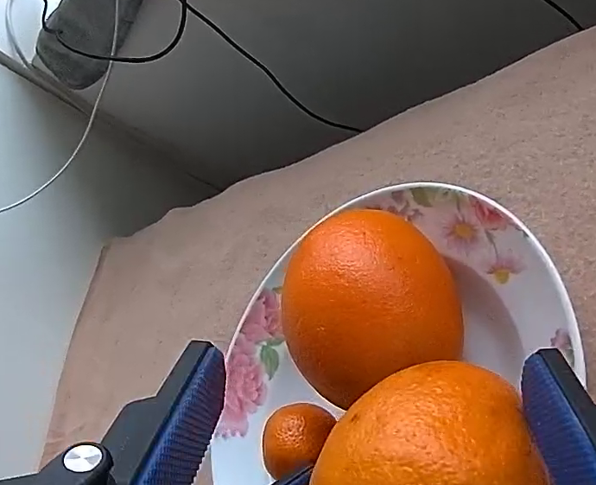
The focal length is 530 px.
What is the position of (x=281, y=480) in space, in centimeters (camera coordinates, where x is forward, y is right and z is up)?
(15.0, -0.7, -7.2)

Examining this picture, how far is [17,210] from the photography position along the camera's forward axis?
1.790 feet

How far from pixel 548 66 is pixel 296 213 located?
0.563 ft

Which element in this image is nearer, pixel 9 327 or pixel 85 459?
pixel 85 459

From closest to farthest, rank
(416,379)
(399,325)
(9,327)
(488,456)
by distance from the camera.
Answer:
(488,456) < (416,379) < (399,325) < (9,327)

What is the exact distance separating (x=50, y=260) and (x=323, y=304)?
0.489 metres

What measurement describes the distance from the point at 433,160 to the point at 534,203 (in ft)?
0.219

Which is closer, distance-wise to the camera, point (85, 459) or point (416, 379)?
point (85, 459)

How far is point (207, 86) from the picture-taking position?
0.515 m

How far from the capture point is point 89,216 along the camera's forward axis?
60.6 centimetres

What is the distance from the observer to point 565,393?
0.090 metres

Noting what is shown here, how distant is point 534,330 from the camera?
0.504 feet

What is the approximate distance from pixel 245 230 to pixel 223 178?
347 mm

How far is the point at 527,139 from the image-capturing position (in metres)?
0.212

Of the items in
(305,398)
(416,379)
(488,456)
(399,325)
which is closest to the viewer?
(488,456)

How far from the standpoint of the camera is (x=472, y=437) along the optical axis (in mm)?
106

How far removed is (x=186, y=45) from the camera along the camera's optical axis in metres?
0.462

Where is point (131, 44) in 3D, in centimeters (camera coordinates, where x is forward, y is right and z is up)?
(47.7, -16.7, 18.9)

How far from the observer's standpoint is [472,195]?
182 mm

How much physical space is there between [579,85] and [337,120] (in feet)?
1.070

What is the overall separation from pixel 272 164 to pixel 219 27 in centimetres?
22.3

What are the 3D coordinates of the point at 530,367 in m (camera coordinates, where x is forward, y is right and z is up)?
(0.106, 0.050, -0.028)
